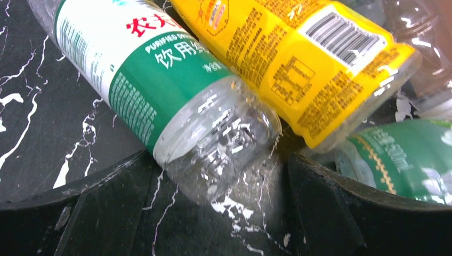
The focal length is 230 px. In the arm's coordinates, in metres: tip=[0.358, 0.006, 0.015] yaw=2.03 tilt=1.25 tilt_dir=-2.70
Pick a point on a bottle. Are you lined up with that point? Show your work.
Bottle: at (203, 124)
Where the gripper would land if lowered straight down: (218, 159)
Error right in the image ≈ -0.007 m
Error up in the image ≈ 0.001 m
Image right, in the arm's axes = (cos(yaw), sin(yaw)) = (cos(2.03), sin(2.03)) = (-0.443, 0.896)
Image up, in the arm's axes = (-sin(yaw), cos(yaw)) = (-0.896, -0.443)
Move = error right × image right + error up × image up = -0.007 × (-0.443, 0.896) + 0.001 × (-0.896, -0.443) = (0.002, -0.007) m
Target = tip + move = (0.358, 0.006) + (0.002, -0.007) = (0.360, -0.001) m
Distance to move = √(0.002² + (-0.007)²) = 0.007 m
Lined up (within 0.02 m)? 0.007 < 0.02, so yes
